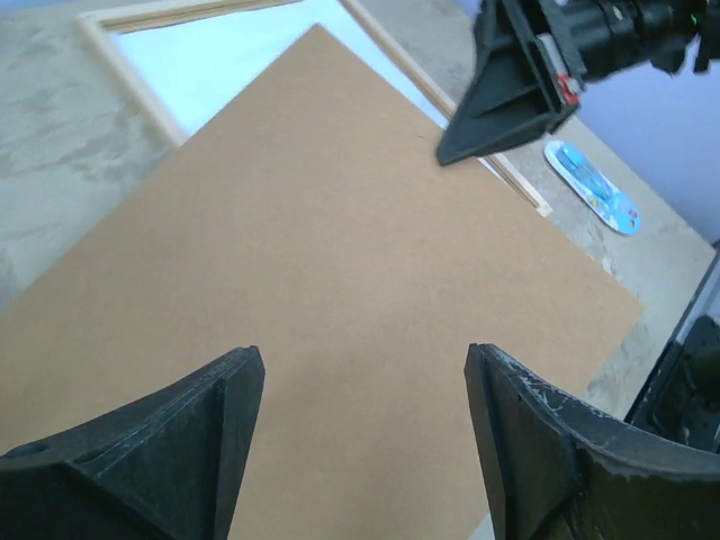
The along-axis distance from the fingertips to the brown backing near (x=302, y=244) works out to 0.136 metres.
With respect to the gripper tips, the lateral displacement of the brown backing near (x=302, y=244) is 0.048 metres left.
